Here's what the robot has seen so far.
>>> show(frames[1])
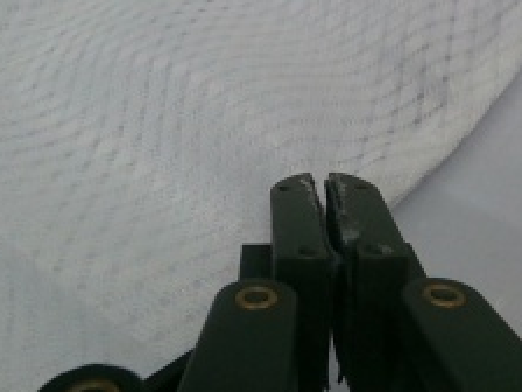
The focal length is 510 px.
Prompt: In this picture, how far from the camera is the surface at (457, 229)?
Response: about 12.2 centimetres

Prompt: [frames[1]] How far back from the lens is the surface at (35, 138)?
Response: about 14.7 centimetres

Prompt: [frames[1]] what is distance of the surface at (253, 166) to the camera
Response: about 12.0 centimetres

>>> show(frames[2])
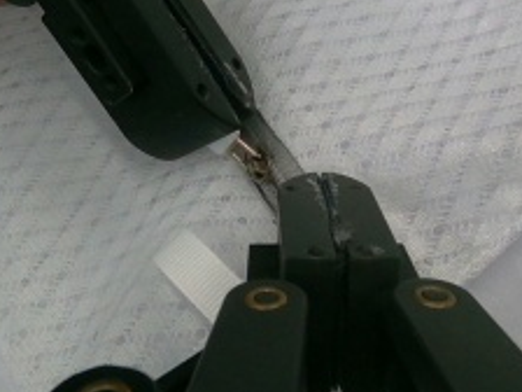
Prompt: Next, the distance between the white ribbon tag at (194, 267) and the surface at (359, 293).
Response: about 5.3 centimetres

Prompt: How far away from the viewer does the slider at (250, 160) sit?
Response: about 12.4 centimetres

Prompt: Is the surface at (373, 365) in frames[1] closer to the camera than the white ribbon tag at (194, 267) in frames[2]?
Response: yes

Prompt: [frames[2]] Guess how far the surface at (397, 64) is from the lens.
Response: about 12.4 centimetres

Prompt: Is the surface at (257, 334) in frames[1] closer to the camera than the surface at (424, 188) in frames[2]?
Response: yes

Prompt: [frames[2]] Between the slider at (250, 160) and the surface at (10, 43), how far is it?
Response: about 9.1 centimetres

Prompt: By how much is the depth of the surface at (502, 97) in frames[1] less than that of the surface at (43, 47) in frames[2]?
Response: 2.1 centimetres

